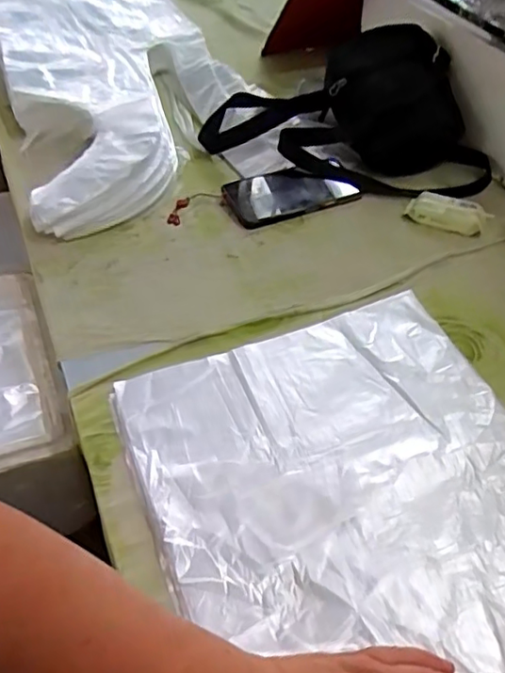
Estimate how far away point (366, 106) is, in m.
0.703
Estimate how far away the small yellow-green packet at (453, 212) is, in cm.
70.5
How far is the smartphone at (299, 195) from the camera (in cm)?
72.6
